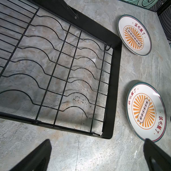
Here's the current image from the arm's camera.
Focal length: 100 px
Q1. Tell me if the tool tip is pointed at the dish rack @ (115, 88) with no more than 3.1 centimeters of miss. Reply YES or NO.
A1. NO

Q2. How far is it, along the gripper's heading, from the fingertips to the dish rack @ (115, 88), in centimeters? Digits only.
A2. 16.3

